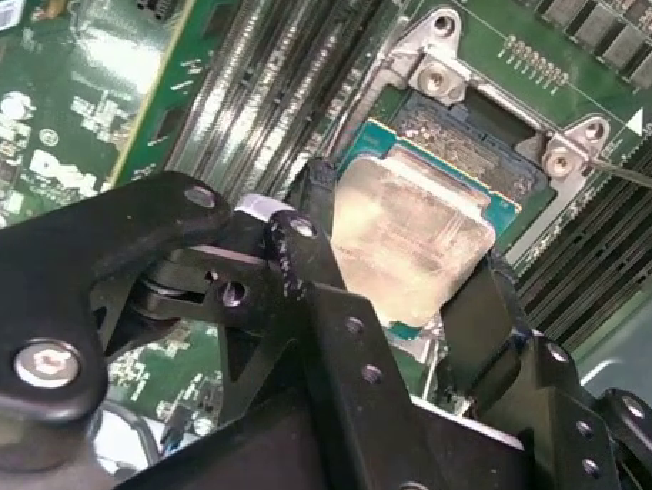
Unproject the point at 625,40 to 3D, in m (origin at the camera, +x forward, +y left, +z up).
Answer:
(0.148, -0.080, 0.055)

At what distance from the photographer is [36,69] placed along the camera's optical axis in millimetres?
165

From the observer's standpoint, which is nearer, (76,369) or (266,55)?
(76,369)

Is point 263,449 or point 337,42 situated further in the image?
point 337,42

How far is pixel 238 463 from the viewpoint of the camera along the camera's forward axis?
64mm

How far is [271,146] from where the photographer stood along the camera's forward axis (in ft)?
0.56

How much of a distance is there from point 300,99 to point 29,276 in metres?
0.11

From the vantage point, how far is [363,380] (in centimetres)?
7.6

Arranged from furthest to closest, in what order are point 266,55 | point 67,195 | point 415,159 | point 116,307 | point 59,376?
point 67,195, point 266,55, point 415,159, point 116,307, point 59,376

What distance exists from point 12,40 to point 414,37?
0.11 m

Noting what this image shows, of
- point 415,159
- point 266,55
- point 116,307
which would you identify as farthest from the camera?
point 266,55

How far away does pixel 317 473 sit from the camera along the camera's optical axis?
0.220ft

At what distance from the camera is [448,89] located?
0.16 metres

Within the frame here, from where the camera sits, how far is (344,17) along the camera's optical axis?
0.502 feet

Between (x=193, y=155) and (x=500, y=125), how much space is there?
9.2 centimetres

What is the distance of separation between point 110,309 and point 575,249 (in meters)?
0.15

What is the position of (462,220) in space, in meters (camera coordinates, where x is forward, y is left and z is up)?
(0.139, -0.034, 0.006)

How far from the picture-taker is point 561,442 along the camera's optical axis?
0.276 ft

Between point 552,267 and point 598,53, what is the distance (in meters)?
0.07

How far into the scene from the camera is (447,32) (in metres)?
0.15

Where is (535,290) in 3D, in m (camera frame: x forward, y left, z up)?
(0.195, -0.074, -0.016)

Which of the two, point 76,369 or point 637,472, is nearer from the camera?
point 76,369

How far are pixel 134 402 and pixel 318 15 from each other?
0.551ft
